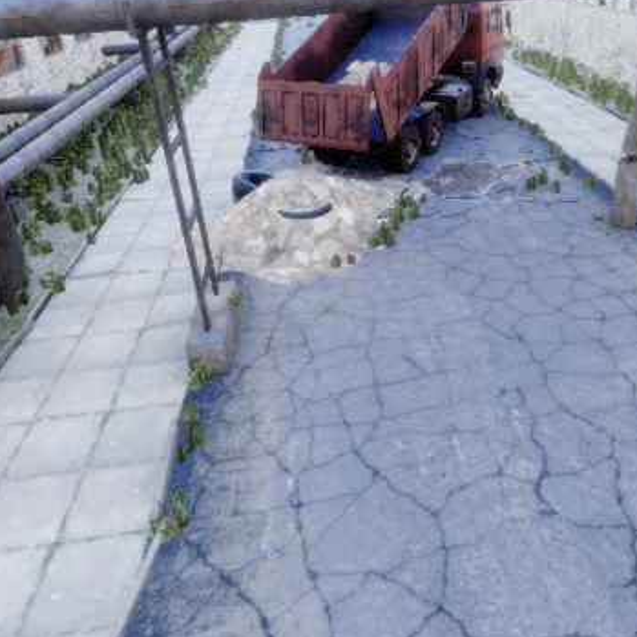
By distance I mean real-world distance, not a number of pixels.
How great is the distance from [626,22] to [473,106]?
6973mm

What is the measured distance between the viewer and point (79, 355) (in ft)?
32.3

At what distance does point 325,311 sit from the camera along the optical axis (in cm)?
1005

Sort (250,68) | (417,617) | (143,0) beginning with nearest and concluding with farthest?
(417,617)
(143,0)
(250,68)

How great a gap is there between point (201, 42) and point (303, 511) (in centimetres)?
3718

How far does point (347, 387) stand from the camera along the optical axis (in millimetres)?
8392

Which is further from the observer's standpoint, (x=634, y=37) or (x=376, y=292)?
(x=634, y=37)

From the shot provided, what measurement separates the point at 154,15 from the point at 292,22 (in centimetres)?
4666

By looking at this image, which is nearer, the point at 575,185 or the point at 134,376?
the point at 134,376

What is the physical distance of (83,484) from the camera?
7593 millimetres

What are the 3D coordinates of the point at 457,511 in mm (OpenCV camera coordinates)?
(1529, 2040, 6544)

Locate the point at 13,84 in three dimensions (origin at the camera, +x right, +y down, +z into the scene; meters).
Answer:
(-12.14, -9.49, 23.57)

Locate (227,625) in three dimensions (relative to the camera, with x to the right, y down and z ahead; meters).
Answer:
(-0.80, 2.76, 5.94)

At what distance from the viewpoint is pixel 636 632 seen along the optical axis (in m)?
5.31

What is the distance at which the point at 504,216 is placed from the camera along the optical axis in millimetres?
12342

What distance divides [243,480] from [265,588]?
4.54ft

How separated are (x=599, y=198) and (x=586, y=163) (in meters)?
2.36

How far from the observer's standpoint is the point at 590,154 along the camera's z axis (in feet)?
49.1

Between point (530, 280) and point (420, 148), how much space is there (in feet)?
22.4

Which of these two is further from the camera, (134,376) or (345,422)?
(134,376)

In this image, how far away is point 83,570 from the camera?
6.64m

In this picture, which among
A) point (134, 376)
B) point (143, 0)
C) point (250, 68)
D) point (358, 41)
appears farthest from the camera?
point (250, 68)

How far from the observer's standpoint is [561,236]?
11.3m
